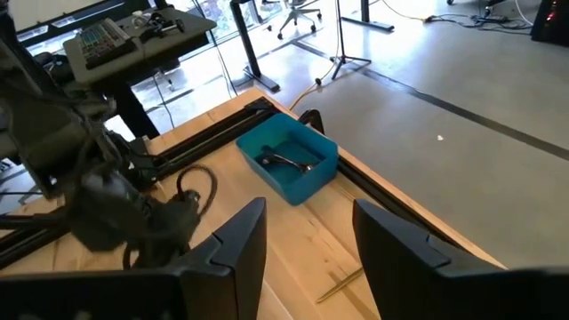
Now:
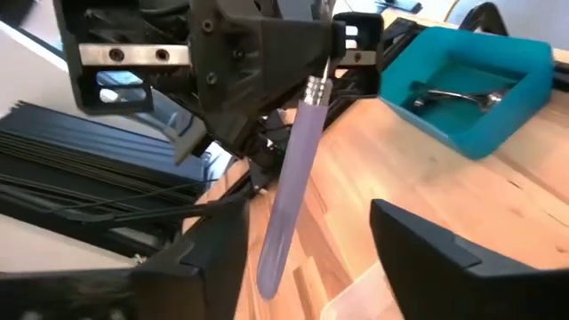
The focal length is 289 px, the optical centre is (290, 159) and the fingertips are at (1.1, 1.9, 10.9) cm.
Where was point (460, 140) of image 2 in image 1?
[287, 190]
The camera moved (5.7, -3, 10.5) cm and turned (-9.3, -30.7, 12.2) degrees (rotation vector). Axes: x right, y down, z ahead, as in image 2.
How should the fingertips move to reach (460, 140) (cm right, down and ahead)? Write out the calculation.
In image 1: (287, 190)
Lens distortion: small, but the parallax is too slight for a reliable depth
Estimated depth ≈ 30.8 cm
Right of the camera ≈ 18.4 cm
Down from the camera ≈ -2.0 cm
From the fingertips = (right, down, depth) - fingertips = (18.4, -2.0, 30.8) - (1.1, 1.9, 10.9) = (17.3, -3.9, 19.9) cm
Between the fingers? no
